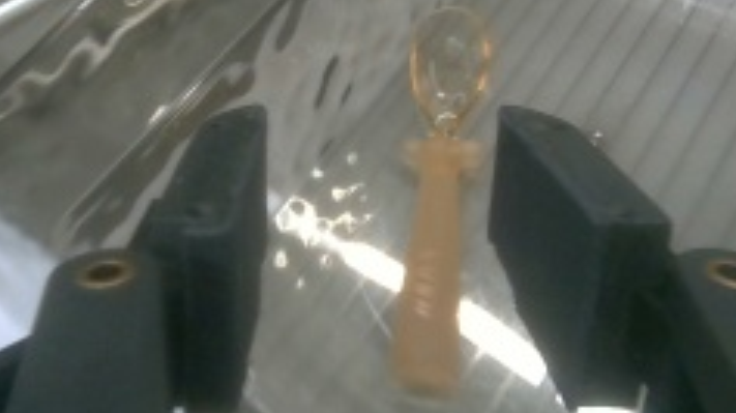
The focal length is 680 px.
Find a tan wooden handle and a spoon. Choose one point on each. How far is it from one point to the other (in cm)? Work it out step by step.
Tan wooden handle: pixel (427, 336), depth ≈ 18.7 cm
Spoon: pixel (448, 45), depth ≈ 25.6 cm
Gap in the image plane ≈ 9.0 cm
Depth gap = 25.6 − 18.7 = 6.9 cm
Total distance = √(gap in the image plane² + depth gap²) = √(9.0² + 6.9²) = 11.3 cm
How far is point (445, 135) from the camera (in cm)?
22.5
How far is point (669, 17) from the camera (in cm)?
24.3
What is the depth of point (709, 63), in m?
0.23
